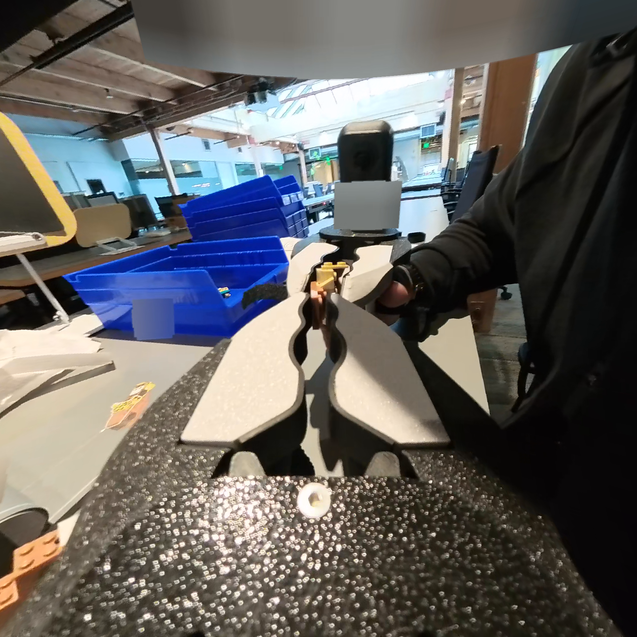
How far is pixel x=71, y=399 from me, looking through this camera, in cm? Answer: 29.8 centimetres
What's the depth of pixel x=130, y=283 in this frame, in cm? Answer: 38.0 centimetres
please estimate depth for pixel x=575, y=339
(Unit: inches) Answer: 6.7 inches
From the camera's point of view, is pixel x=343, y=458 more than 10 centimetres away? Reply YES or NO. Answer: YES
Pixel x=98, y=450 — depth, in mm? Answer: 225 millimetres
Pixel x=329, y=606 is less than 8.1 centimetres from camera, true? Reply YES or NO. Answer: YES
